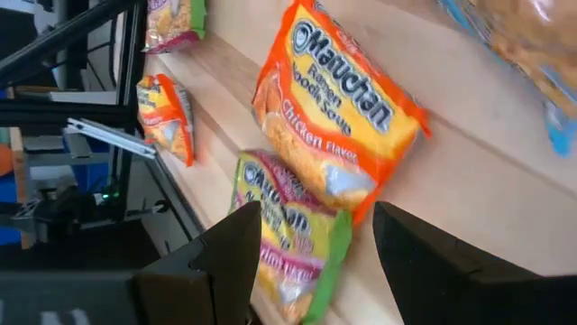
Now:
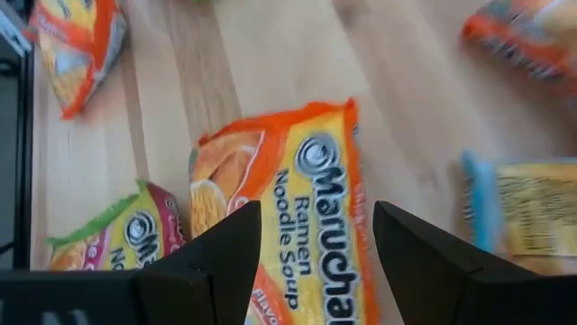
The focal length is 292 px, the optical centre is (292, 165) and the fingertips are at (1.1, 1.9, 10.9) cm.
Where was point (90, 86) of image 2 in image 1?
[189, 137]
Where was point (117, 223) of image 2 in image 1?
[239, 180]
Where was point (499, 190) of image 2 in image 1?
out of view
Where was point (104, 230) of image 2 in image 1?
[236, 190]
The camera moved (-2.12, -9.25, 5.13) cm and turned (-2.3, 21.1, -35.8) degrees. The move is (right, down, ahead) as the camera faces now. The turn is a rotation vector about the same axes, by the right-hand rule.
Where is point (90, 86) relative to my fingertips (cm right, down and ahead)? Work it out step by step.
Match in image 1: (189, 137)
Lens distortion: small
Without the rotation = (189, 137) rotated by (2.3, -21.1, 35.8) degrees = (102, 14)
Disparity in y = 14 - 86 = -72 px
Pixels from centre = 14 - 165 = -151 px
Depth = (focal length * move down - pixels from centre * move ahead) / disparity = (292 * (-9.25) - (-151) * 5.13) / (-72) = (-2701 - (-774.63)) / (-72) = -1926.37 / (-72) = 26.8 cm
Right of the camera ≈ -18.9 cm
Down from the camera ≈ -7.3 cm
Offset = (right, down, depth) - fingertips = (-18.9, -7.3, 26.8) - (1.1, 1.9, 10.9) = (-20.0, -9.2, 15.9) cm
Would closing now pinch that exact spot? no
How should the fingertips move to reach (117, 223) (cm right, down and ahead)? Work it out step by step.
Match in image 1: (239, 180)
Lens distortion: small
Without the rotation = (239, 180) rotated by (2.3, -21.1, 35.8) degrees = (127, 95)
Disparity in y = 95 - 223 = -128 px
Pixels from centre = 95 - 165 = -70 px
Depth = (focal length * move down - pixels from centre * move ahead) / disparity = (292 * (-9.25) - (-70) * 5.13) / (-128) = (-2701 - (-359.1)) / (-128) = -2341.9 / (-128) = 18.3 cm
Right of the camera = (x - centre x) * depth / focal length = (117 - 292) * 18.3 / 292 = -11.0 cm
Down from the camera = (y - centre y) * depth / focal length = (223 - 165) * 18.3 / 292 = 3.6 cm
Offset = (right, down, depth) - fingertips = (-11.0, 3.6, 18.3) - (1.1, 1.9, 10.9) = (-12.1, 1.7, 7.4) cm
Would closing now pinch that exact spot? no
